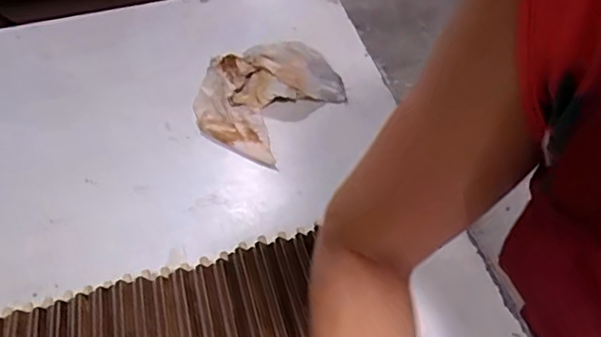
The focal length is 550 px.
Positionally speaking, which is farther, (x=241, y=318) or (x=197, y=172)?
(x=197, y=172)

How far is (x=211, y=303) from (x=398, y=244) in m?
0.192

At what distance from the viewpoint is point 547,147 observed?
0.243 meters

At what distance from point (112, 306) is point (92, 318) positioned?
19 millimetres

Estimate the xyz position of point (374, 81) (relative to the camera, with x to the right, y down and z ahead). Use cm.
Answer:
(10.0, -11.9, 74.4)

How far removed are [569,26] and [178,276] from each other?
37.5cm

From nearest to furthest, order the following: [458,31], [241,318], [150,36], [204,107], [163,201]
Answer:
[458,31]
[241,318]
[163,201]
[204,107]
[150,36]

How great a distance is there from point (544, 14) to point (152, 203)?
0.475m

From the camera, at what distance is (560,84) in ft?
0.748

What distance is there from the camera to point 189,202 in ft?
2.015

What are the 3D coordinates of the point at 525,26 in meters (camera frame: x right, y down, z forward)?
(0.095, -0.060, 0.231)

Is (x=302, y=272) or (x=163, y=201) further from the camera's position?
(x=163, y=201)

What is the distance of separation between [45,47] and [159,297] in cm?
62.0

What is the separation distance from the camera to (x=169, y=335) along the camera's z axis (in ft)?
1.470

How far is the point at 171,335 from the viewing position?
1.469ft

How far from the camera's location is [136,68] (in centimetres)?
101.4

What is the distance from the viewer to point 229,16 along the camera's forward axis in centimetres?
100.4

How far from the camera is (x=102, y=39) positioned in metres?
0.927

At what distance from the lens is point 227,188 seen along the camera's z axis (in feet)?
2.063

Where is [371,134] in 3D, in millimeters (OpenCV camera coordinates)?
(86, -41, 666)

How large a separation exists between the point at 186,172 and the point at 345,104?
222mm

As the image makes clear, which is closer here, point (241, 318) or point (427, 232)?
point (427, 232)

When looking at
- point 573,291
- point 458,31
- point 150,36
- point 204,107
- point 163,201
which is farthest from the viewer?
point 150,36
